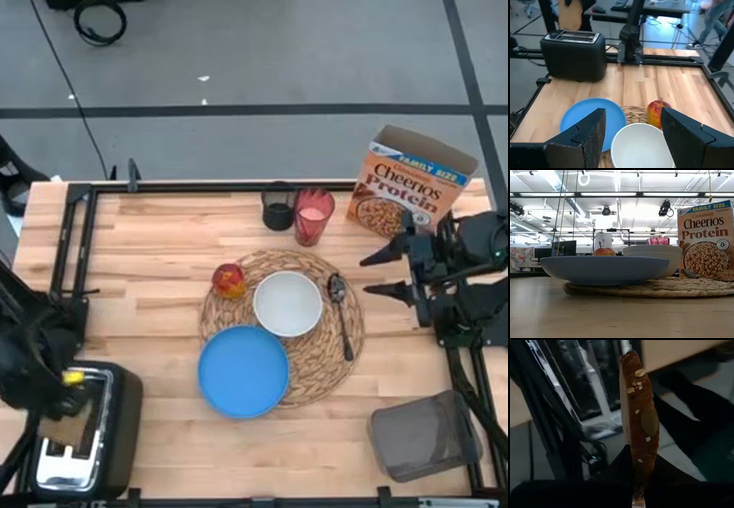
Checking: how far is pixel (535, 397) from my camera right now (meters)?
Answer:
Seen from the camera, pixel (535, 397) lies at a depth of 0.226m.
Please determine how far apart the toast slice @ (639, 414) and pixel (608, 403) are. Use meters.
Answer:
distance from the toast slice @ (639, 414) to pixel (608, 403) is roughly 0.171m
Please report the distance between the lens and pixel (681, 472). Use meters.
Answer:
The distance between the lens and pixel (681, 472) is 0.065m.
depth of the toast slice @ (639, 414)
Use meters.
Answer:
The z-distance from the camera to the toast slice @ (639, 414) is 0.069m.
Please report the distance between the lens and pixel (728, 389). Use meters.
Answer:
Relative to the camera, pixel (728, 389) sits at a depth of 1.866m.
